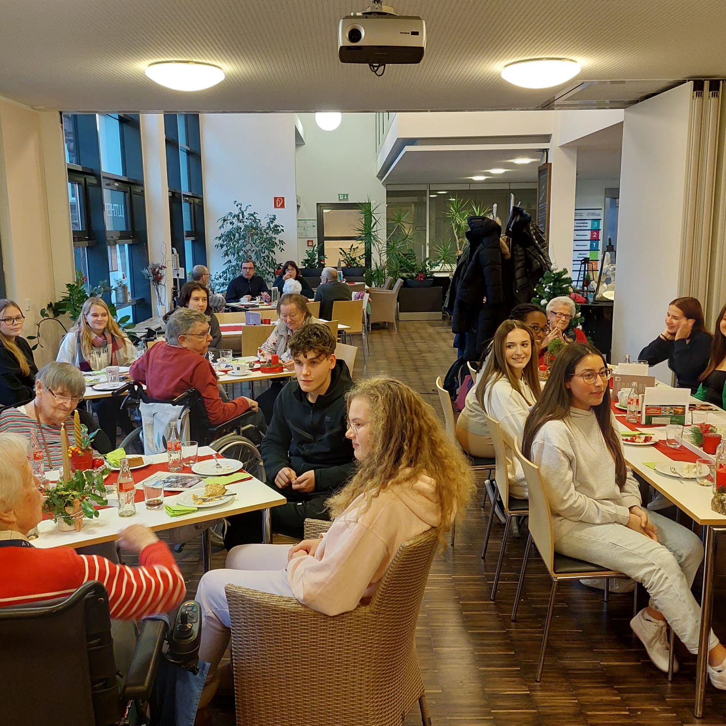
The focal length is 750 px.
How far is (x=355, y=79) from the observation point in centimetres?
618

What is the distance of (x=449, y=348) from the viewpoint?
11989 millimetres

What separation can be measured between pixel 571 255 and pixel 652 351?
5.76 meters

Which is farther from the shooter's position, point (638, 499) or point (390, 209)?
point (390, 209)

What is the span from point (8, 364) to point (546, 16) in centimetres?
418

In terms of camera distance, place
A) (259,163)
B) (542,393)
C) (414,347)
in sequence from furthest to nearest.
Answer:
(259,163) > (414,347) > (542,393)

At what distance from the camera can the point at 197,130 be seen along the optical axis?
1443cm

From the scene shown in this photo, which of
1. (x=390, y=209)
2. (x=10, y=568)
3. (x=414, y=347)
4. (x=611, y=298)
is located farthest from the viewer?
(x=390, y=209)

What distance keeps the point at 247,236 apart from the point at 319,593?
12.6 metres

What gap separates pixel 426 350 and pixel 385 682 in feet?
31.7

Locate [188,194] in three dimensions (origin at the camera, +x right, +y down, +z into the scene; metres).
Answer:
(-3.22, -3.11, 13.87)

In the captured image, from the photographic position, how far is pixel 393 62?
3991 millimetres

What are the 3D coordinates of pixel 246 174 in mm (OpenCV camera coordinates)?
(-2259, -3658, 14566)

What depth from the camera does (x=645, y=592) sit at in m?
3.76

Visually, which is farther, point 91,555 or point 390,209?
point 390,209

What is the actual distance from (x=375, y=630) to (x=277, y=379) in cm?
426

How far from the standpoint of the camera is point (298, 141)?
18.8 metres

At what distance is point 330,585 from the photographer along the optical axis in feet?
7.29

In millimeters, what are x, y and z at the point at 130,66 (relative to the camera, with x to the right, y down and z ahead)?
(-1714, -2179, 5527)

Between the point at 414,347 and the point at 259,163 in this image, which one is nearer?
the point at 414,347

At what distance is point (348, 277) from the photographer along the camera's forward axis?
1717 cm

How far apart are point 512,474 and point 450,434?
635 mm

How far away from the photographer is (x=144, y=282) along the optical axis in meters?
11.1
